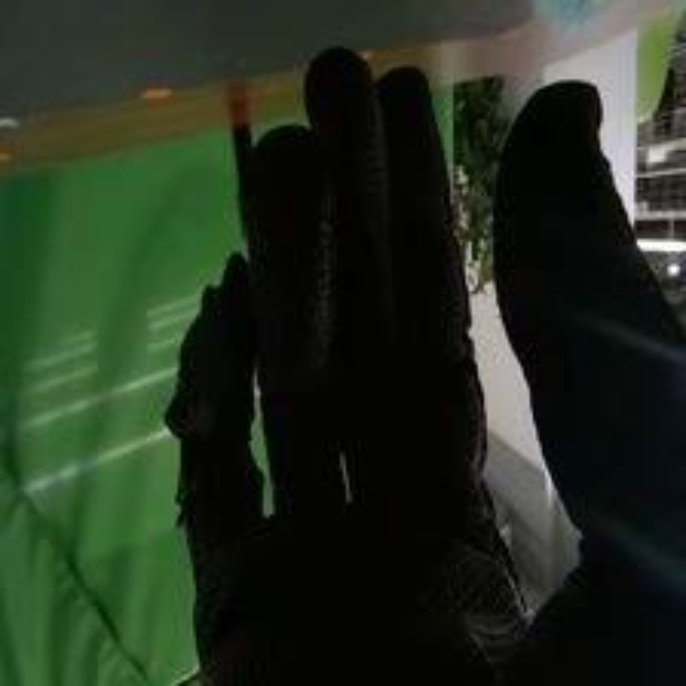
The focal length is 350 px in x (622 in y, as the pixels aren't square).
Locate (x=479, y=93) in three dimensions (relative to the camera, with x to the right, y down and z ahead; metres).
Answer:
(0.972, -1.017, 2.517)

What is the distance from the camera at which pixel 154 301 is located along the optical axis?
1181mm

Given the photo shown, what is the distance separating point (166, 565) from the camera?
1275 millimetres

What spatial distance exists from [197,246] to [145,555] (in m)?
0.66

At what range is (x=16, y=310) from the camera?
1037 mm

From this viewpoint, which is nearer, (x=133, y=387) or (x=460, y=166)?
(x=133, y=387)

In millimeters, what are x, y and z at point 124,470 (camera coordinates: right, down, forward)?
(-770, 253, 1188)

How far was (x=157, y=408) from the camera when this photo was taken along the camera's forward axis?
121.1cm

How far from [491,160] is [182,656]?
8.176ft

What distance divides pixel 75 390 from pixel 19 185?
1.222ft

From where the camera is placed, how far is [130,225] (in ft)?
3.73

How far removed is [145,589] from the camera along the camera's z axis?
4.123 feet

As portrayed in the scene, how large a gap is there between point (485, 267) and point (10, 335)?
2747mm

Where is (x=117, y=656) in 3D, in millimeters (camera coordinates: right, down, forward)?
(-825, 643, 1237)

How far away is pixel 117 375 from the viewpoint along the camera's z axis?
3.793ft

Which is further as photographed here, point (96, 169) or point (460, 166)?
point (460, 166)

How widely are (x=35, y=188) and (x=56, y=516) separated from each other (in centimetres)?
58.7

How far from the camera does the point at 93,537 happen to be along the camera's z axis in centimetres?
116.8

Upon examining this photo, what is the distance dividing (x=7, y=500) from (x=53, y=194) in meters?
0.55

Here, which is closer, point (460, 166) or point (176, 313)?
point (176, 313)

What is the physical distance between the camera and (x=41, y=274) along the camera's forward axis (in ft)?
3.45
